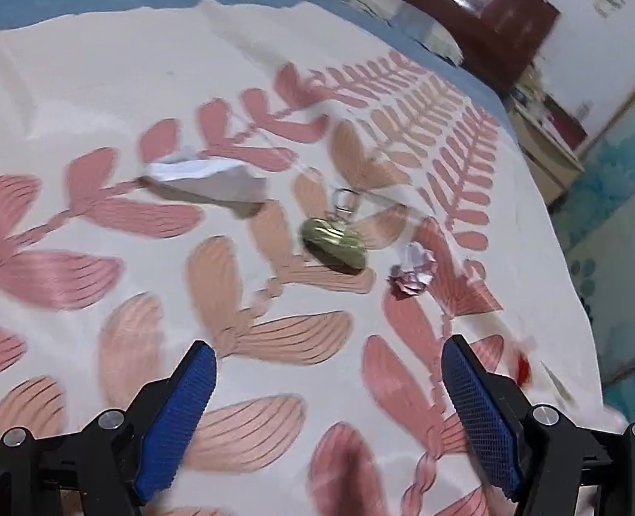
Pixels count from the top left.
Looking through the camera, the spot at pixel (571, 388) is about 0.254 m away.
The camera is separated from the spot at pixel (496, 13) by 1.380 m.
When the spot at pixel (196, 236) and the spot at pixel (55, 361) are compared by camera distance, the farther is the spot at pixel (196, 236).
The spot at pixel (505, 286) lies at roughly 0.354 m from the camera.
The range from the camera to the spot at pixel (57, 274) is 0.155 m.
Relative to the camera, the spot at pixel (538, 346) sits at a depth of 0.295 m.
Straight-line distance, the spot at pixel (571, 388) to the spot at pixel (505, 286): 0.134 m.
